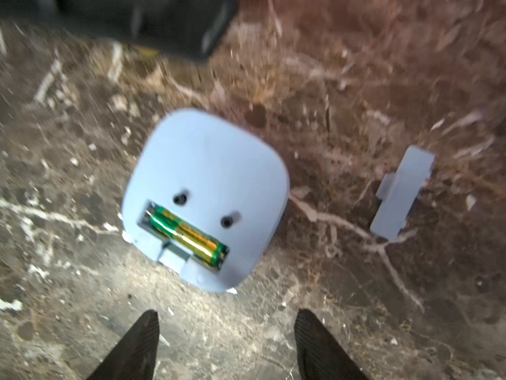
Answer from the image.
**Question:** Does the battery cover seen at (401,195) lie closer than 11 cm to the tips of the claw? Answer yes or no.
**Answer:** No.

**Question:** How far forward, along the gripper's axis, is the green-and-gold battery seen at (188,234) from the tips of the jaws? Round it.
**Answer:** 0.04 m.

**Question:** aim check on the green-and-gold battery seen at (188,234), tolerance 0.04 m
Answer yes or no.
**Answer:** Yes.

